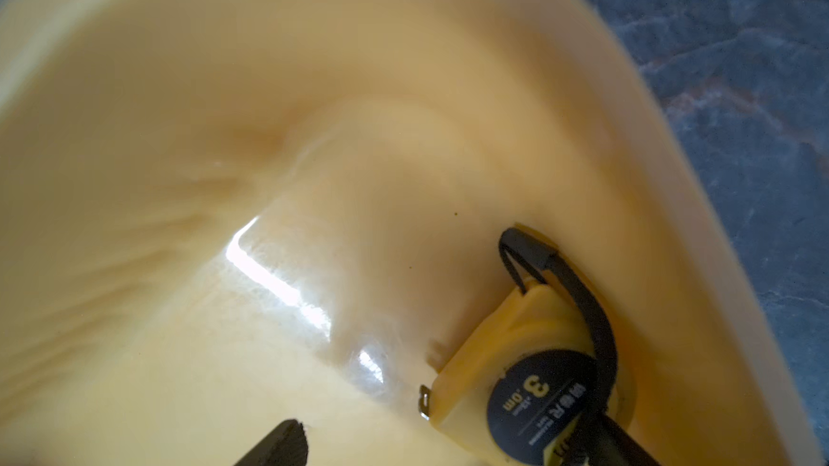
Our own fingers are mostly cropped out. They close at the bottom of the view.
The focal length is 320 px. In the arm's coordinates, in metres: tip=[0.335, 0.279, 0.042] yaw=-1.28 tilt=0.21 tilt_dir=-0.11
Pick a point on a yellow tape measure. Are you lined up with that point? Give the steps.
Yellow tape measure: at (531, 406)
Where the gripper would land: (443, 435)
Gap right in the image ≈ 0.026 m
Gap up in the image ≈ 0.012 m
Image right, in the arm's axes = (cos(yaw), sin(yaw)) = (cos(-1.28), sin(-1.28)) = (0.287, -0.958)
Image up, in the arm's axes = (-sin(yaw), cos(yaw)) = (0.958, 0.287)
Move = gap right * image right + gap up * image up = 0.026 * (0.287, -0.958) + 0.012 * (0.958, 0.287) = (0.019, -0.021) m
Goal = tip + move = (0.335, 0.279) + (0.019, -0.021) = (0.354, 0.258) m
Distance to move = sqrt(0.019^2 + (-0.021)^2) = 0.028 m
Lined up (within 0.02 m)? 0.028 >= 0.02, so no
